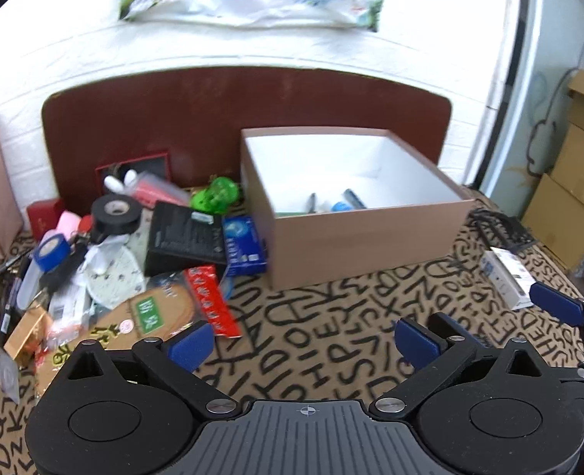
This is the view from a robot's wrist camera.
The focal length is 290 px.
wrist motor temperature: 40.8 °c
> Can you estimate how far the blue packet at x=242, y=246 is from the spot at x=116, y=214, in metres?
0.182
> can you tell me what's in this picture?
a black gripper is over a bed with a patterned cover, where a heap of assorted items sits next to an open brown box with a white inside.
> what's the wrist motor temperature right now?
the wrist motor is at 40.8 °c.
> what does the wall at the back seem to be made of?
white-painted brick
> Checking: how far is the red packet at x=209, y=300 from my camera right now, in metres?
0.293
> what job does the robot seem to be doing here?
it looks like it's sorting a pile of mixed items into a box.
